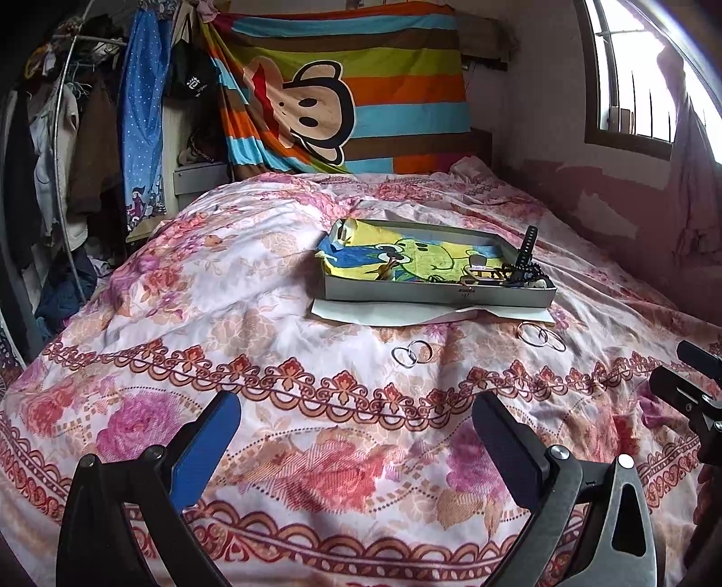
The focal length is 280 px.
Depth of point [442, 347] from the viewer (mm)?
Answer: 326
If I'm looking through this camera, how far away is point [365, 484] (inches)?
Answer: 6.4
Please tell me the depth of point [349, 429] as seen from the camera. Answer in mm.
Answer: 221
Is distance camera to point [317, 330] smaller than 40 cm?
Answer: yes
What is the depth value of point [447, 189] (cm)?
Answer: 125.6
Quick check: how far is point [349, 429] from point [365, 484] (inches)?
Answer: 2.4
